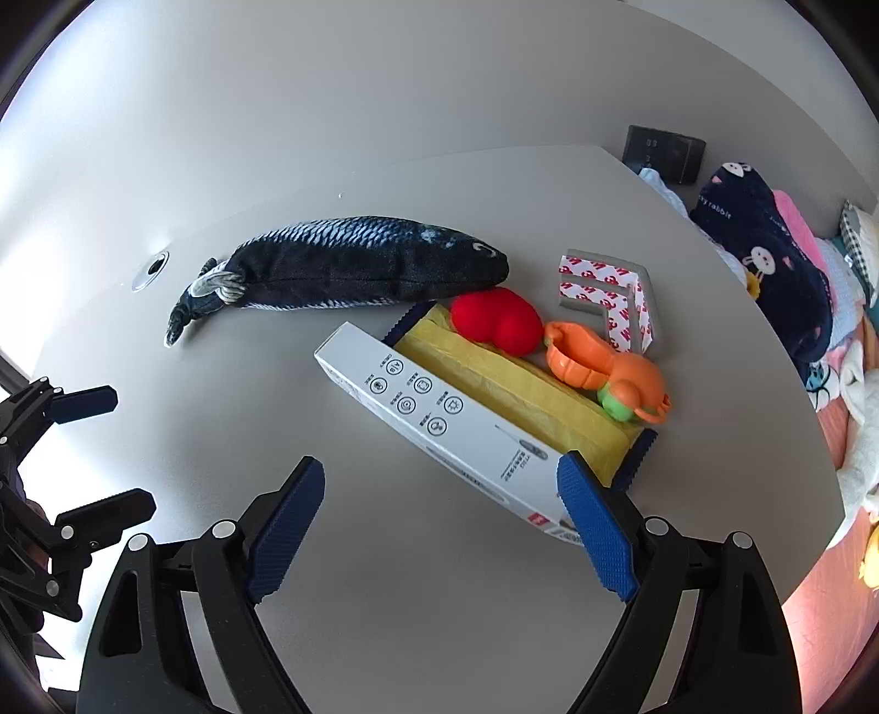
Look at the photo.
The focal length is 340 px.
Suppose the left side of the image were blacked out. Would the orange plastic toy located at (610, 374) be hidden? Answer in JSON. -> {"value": "no"}
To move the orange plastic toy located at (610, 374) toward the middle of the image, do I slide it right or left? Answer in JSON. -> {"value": "left"}
